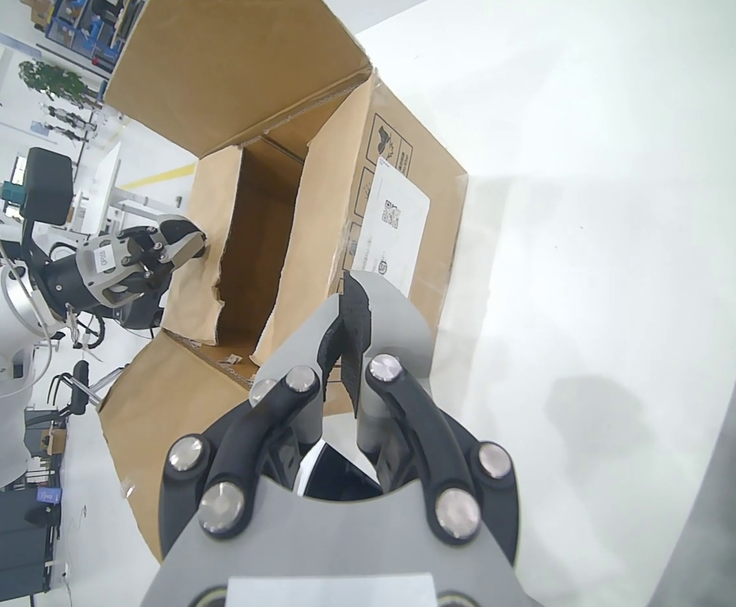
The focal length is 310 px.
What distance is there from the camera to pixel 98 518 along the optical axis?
2.610 meters

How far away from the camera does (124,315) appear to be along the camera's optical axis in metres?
1.993

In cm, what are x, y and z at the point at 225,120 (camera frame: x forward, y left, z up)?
(30.5, 14.9, 18.8)

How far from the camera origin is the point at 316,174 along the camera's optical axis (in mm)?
244

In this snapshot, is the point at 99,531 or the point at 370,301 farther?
the point at 99,531

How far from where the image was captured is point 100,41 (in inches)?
148.03

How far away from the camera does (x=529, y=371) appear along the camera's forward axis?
0.867 ft

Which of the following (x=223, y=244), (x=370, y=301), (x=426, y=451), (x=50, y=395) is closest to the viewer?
(x=426, y=451)

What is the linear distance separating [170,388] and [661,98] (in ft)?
1.596

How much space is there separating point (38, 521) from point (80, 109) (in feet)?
19.851

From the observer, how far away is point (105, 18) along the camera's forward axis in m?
3.576

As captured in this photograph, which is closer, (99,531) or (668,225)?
(668,225)

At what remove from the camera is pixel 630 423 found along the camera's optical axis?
0.711 feet

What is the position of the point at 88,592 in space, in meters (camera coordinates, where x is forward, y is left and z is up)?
(2.568, 2.662, -2.778)

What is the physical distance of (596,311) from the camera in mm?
240

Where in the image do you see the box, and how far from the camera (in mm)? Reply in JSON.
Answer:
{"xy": [392, 158], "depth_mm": 231}

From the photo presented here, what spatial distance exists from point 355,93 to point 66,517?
5.556m

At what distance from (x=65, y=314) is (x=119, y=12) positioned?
586.1cm
